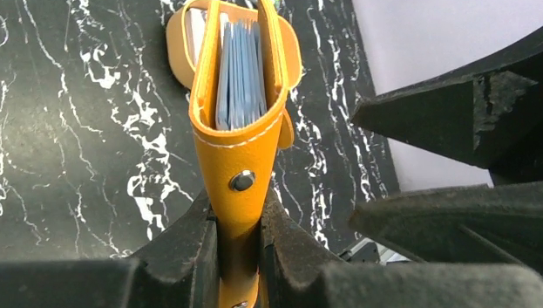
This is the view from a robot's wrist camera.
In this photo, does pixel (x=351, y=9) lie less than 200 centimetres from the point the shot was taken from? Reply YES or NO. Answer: YES
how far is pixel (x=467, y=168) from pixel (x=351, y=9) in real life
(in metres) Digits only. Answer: 0.369
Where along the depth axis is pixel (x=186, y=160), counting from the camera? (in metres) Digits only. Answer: 0.423
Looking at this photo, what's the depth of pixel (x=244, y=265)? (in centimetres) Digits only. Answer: 11.9
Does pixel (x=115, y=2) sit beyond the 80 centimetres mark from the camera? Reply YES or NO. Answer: NO
